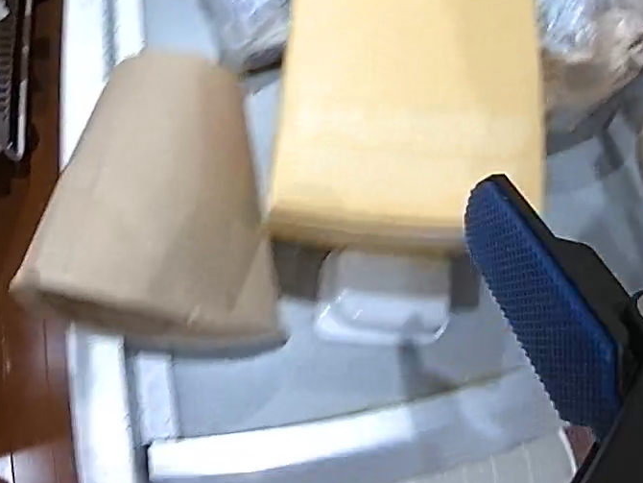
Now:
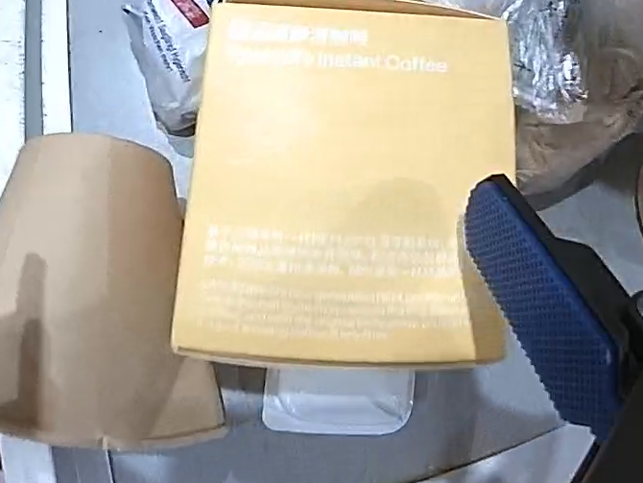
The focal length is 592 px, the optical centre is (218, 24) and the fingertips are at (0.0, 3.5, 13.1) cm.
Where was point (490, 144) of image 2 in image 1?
[519, 76]
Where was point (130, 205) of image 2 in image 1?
[216, 114]
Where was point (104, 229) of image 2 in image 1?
[195, 131]
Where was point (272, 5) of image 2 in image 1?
out of view
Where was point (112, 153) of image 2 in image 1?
[199, 72]
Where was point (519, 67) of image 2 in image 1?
[540, 13]
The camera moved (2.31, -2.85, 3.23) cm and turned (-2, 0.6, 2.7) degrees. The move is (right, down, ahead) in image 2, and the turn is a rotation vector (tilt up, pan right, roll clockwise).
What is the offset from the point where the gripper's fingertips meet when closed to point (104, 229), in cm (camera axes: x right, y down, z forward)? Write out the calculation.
Same point in image 1: (195, 131)
Lens distortion: too large to triangulate
Estimated depth ≈ 15.0 cm
Right of the camera ≈ -3.1 cm
Down from the camera ≈ 5.5 cm
Offset = (right, down, depth) - fingertips = (-3.1, 5.5, 15.0) - (0.0, 3.5, 13.1) = (-3.1, 2.0, 1.9) cm
If I closed now, would that point be between the fingertips? no
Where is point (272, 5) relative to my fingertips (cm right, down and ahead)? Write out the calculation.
Same point in image 1: out of view, so can't triangulate
Estimated depth ≈ 14.2 cm
Right of the camera = (x - centre x) · depth / focal length = (272 - 218) · 14.2 / 592 = 1.3 cm
Down from the camera = (y - centre y) · depth / focal length = (5 - 24) · 14.2 / 592 = -0.5 cm
Offset = (right, down, depth) - fingertips = (1.3, -0.5, 14.2) - (0.0, 3.5, 13.1) = (1.3, -4.0, 1.1) cm
If I closed now, would that point be between the fingertips? no
